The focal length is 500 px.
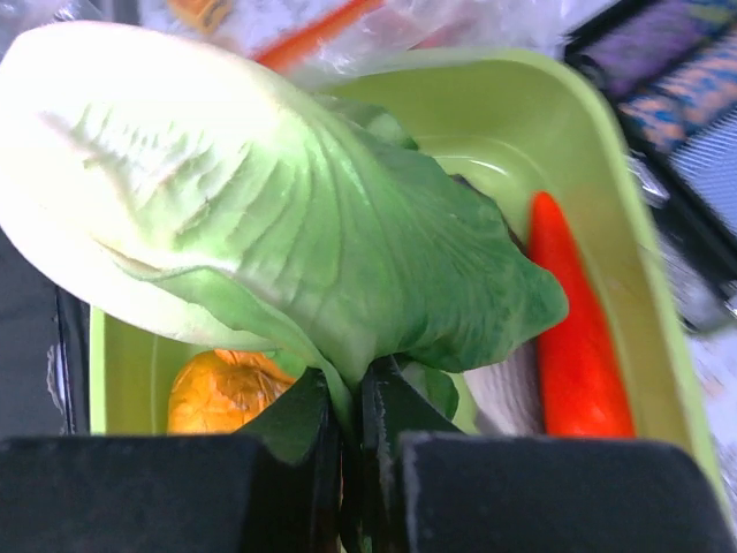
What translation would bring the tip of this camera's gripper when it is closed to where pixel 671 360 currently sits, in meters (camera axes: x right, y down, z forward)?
(0.145, 0.019, 0.083)

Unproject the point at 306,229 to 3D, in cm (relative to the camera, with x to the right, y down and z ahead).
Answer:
(-1.3, -1.0, 10.7)

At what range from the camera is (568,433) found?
0.254 metres

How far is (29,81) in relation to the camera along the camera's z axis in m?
0.106

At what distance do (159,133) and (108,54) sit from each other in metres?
0.022

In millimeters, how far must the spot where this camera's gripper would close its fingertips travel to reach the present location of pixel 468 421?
157

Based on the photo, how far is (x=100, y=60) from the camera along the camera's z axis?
0.109 meters

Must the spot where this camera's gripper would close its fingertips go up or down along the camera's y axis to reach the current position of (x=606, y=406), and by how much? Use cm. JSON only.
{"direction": "down", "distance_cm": 4.4}

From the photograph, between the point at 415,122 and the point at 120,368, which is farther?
the point at 415,122

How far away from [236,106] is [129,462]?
0.309ft

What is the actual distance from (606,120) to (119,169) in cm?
23.9

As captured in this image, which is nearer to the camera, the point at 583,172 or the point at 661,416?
the point at 661,416

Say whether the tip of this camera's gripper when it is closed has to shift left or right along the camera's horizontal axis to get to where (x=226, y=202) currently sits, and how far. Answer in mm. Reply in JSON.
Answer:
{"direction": "left", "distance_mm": 26}

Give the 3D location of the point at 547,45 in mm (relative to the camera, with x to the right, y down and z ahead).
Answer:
(127, -164, 357)

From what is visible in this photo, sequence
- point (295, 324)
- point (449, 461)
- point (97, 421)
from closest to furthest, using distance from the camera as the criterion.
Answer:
point (449, 461) < point (295, 324) < point (97, 421)

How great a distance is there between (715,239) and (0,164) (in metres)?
0.334

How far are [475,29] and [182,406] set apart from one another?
1.051 ft

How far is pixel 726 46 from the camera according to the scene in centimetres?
30.5

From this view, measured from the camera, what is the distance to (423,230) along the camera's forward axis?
0.125 metres

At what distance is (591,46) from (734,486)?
0.278 m

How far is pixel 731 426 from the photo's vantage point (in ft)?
0.989

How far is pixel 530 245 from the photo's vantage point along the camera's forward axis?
0.300 metres

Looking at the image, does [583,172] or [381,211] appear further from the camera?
[583,172]

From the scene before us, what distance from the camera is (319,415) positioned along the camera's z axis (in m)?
0.084

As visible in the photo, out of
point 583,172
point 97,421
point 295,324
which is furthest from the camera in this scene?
point 583,172

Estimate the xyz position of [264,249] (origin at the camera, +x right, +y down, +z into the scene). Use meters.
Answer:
(-0.022, -0.006, 0.104)

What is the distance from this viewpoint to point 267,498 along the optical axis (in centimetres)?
3.7
